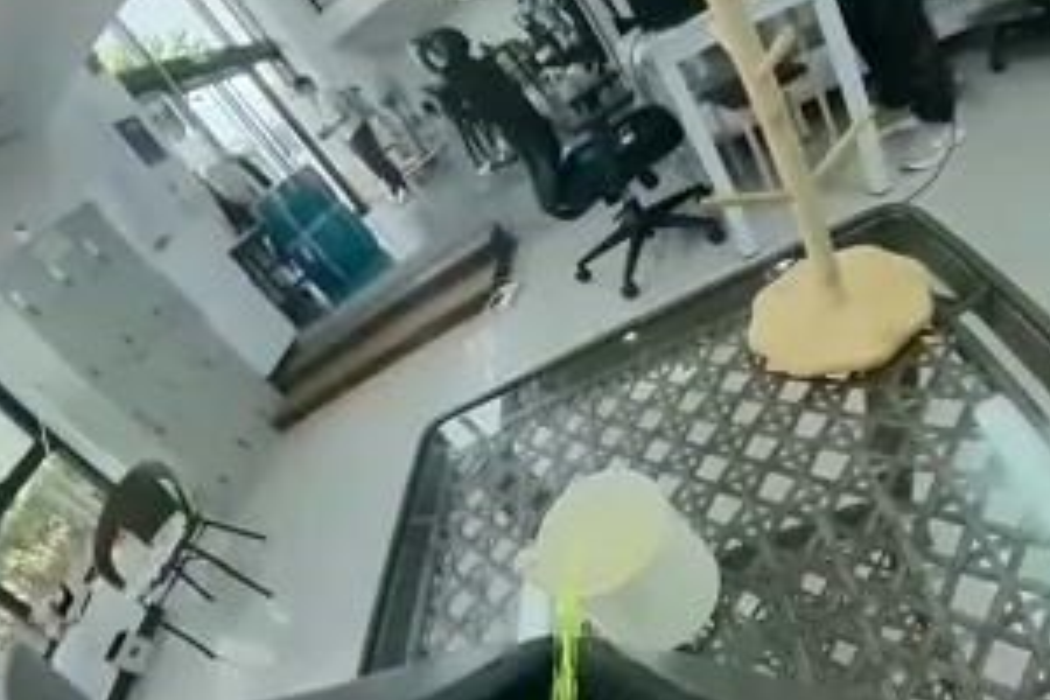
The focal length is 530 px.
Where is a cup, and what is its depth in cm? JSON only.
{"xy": [617, 540], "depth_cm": 26.9}
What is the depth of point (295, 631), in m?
1.588
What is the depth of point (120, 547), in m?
1.781
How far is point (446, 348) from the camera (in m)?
2.433
